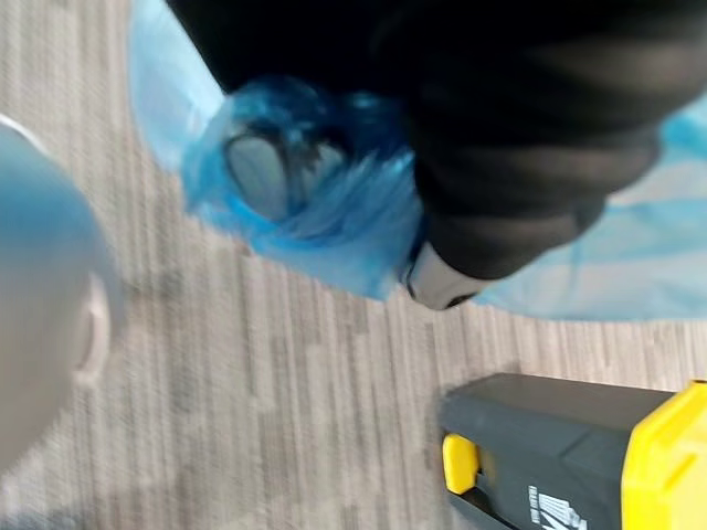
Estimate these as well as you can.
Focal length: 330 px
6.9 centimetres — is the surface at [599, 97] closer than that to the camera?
Yes.
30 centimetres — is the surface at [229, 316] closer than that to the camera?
No.
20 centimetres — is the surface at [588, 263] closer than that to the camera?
Yes.
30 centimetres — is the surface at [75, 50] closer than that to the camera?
No.
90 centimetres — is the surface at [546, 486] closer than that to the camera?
Yes.
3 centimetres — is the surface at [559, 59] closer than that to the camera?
No.
